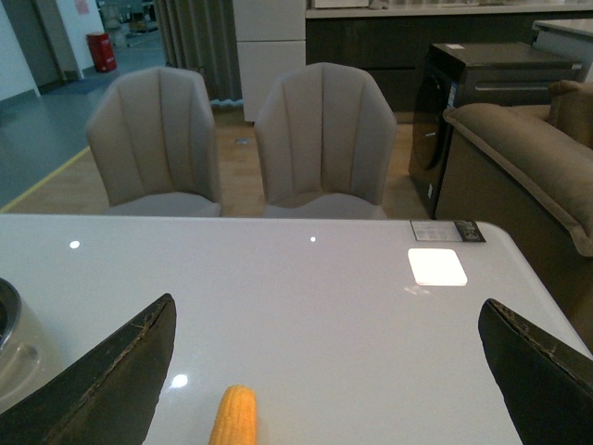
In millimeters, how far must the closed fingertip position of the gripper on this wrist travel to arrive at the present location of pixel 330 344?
449

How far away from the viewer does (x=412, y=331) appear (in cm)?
54.2

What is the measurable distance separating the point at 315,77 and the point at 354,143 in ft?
0.776

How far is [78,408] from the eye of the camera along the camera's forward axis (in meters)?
0.062

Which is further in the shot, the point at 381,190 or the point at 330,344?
the point at 381,190

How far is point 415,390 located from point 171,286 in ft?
1.361

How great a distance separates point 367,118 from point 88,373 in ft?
3.762

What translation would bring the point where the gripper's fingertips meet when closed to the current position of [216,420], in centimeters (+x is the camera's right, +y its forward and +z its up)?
(-9.0, 27.5, -17.6)

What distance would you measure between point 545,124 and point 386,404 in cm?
123.0

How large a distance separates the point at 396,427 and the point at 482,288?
0.308 m

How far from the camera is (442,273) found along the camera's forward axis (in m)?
0.649

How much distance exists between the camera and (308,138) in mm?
1194

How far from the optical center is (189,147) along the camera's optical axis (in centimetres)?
120.8

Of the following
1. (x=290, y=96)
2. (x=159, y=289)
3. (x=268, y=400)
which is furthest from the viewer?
(x=290, y=96)

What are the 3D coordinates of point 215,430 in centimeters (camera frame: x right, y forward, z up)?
(-8.1, 36.2, -20.2)

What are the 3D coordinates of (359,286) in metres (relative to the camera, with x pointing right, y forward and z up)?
(0.107, 0.624, -0.101)

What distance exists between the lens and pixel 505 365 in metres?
0.089

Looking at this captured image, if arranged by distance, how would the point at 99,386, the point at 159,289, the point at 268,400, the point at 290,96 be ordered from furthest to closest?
the point at 290,96, the point at 159,289, the point at 268,400, the point at 99,386

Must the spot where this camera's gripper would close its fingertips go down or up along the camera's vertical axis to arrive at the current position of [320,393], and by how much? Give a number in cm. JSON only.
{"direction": "down", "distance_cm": 18.3}

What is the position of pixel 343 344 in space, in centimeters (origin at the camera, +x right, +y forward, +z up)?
(6.6, 52.4, -16.7)

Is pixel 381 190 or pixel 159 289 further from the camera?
pixel 381 190

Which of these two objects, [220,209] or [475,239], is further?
[220,209]

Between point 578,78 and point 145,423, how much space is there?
6.786ft

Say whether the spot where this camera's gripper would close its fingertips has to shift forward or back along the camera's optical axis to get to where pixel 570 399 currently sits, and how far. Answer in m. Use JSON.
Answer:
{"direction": "back", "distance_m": 0.029}

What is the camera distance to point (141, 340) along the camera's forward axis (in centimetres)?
8.0

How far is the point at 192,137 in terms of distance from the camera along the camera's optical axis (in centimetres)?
117.6

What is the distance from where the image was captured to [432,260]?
0.681 m
